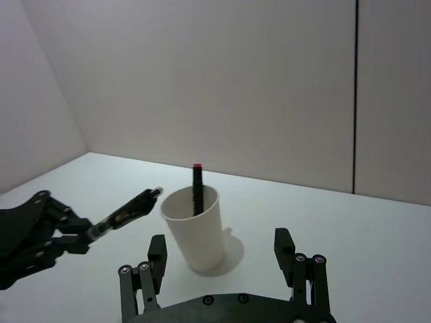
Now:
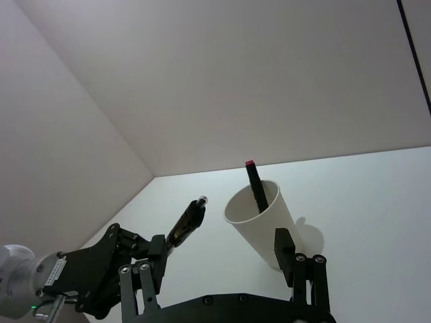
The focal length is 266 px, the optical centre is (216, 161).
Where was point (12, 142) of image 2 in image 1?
out of view
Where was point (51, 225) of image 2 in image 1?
out of view
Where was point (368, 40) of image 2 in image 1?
[322, 78]
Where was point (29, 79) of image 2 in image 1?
out of view
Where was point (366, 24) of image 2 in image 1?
[324, 65]
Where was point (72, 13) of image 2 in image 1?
out of view
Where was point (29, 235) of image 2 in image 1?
out of view
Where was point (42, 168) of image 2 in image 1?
out of view
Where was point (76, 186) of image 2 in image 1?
out of view
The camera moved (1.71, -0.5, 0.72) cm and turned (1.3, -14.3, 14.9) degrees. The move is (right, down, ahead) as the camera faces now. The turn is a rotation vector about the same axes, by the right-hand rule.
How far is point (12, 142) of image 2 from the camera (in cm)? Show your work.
In image 1: out of view, so can't triangulate
Depth ≈ 71.2 cm
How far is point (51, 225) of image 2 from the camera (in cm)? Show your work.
In image 1: out of view, so can't triangulate
Depth ≈ 76.2 cm
